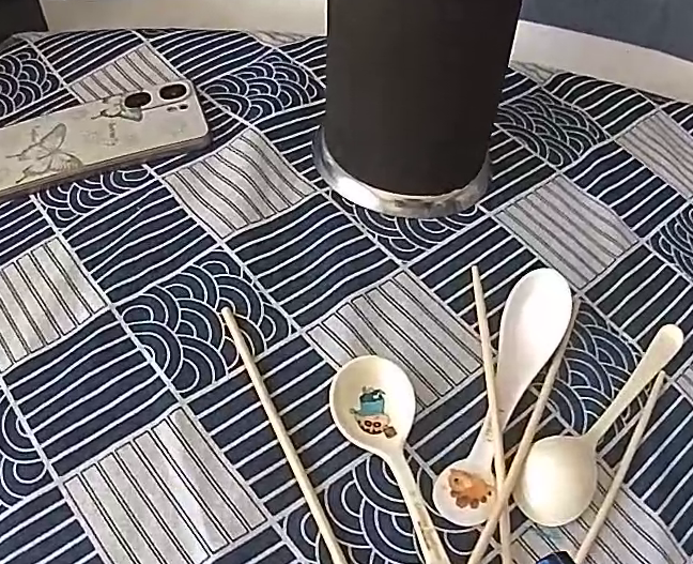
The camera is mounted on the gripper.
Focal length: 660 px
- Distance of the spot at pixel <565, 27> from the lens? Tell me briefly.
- 54.6 cm from the camera.
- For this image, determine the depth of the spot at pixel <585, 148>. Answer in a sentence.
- The depth is 45.3 cm.
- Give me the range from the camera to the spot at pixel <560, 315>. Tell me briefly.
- About 33.3 cm from the camera.
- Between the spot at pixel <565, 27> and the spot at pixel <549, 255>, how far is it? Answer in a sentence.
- I'd say 27.7 cm.
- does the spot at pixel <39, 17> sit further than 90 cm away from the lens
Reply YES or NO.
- NO
